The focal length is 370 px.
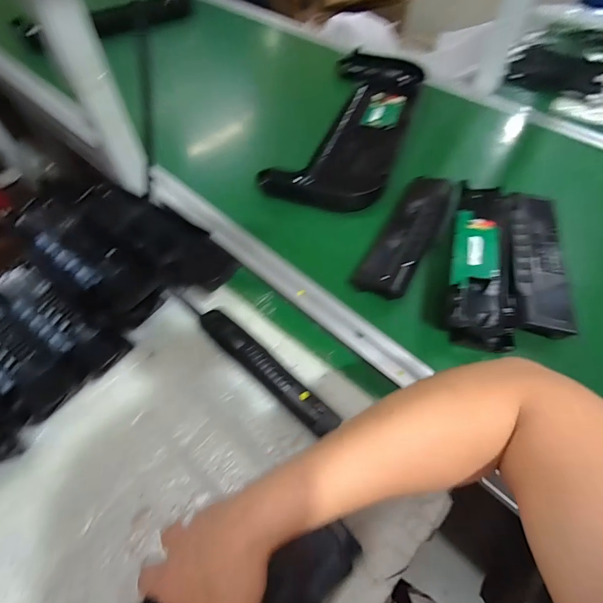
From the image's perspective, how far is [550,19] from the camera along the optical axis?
3.426 feet

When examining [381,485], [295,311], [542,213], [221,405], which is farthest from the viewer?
[542,213]

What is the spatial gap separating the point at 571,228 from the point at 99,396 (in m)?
1.02

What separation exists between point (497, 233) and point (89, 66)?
53.7cm

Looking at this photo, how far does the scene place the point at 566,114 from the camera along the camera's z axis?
29.37 inches

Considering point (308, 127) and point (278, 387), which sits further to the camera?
point (308, 127)

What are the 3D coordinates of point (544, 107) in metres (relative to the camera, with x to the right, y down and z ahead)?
(0.512, -0.409, 0.770)

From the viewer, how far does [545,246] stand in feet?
1.65

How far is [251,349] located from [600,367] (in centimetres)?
54.5

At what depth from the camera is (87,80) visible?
16.45 inches

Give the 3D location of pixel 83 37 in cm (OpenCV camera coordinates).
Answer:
(-23.7, -28.7, 39.7)

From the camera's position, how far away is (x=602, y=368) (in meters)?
0.56

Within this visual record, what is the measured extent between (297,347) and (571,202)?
0.76 meters

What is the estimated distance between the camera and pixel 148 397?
0.42m

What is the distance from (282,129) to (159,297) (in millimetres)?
1299

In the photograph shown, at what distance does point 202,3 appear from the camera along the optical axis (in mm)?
1195

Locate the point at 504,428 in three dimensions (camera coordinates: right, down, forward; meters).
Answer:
(0.125, 0.078, 0.224)

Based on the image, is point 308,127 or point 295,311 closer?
point 295,311

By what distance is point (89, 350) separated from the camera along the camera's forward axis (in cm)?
44.0

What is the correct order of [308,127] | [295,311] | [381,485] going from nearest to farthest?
1. [381,485]
2. [295,311]
3. [308,127]

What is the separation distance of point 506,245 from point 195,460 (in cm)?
47.6

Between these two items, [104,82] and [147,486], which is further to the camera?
[104,82]

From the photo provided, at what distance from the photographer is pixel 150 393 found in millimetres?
419
